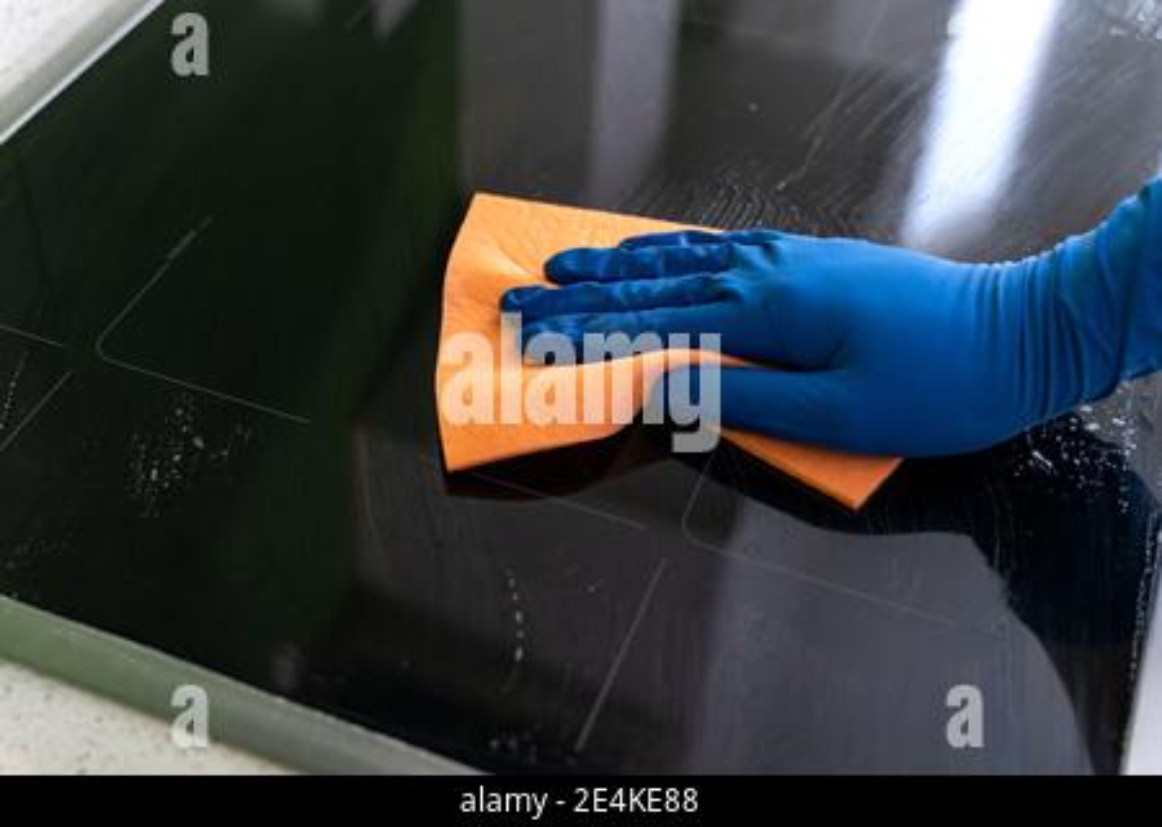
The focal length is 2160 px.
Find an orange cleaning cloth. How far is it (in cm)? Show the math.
Pixel: (509, 381)
Edge pixels: (448, 293), (861, 505)
Size in pixels = √((861 - 448)² + (505 - 293)²) = 464 px
True size ≈ 16.0 cm
Distance = focal length · true size / size in pixels = 2160 · 16.0 / 464 = 74.5 cm
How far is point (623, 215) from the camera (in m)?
0.803
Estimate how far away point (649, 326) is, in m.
0.722
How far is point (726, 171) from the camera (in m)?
0.832
